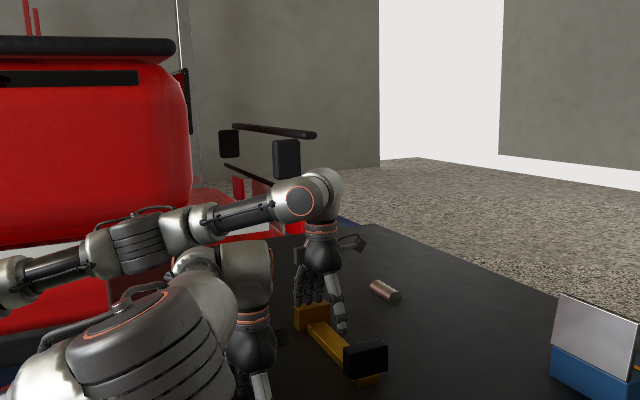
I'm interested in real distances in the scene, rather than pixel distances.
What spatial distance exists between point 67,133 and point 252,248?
66.96 inches

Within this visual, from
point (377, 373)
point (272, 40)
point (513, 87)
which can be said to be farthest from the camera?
point (513, 87)

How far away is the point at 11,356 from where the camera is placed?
6.588 ft

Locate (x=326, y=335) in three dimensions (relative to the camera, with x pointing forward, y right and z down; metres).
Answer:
(1.029, 0.013, 0.273)

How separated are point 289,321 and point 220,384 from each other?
2.526ft

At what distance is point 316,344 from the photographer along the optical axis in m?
1.031

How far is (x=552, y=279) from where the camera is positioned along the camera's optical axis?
146.32 inches

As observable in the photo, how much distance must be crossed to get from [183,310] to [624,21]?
1009.0cm

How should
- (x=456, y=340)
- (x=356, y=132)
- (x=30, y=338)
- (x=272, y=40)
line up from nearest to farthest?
(x=456, y=340)
(x=30, y=338)
(x=272, y=40)
(x=356, y=132)

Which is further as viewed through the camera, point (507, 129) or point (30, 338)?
point (507, 129)

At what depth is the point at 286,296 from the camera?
128.7 centimetres

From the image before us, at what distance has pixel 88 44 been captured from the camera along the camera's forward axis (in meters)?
2.115

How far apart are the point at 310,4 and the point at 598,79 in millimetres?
5247

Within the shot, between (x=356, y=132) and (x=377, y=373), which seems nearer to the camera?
(x=377, y=373)

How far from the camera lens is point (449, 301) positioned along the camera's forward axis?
1.227m

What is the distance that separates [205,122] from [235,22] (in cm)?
171.8

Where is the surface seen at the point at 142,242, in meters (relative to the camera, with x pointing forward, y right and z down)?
(0.908, -0.315, 0.076)

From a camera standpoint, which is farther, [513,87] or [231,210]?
[513,87]

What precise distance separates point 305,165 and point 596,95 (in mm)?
5340

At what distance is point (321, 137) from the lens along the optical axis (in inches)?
370.24

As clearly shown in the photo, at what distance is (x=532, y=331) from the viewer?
106.0cm

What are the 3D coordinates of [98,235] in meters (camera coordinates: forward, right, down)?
(0.922, -0.400, 0.064)

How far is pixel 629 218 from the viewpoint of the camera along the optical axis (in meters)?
5.416
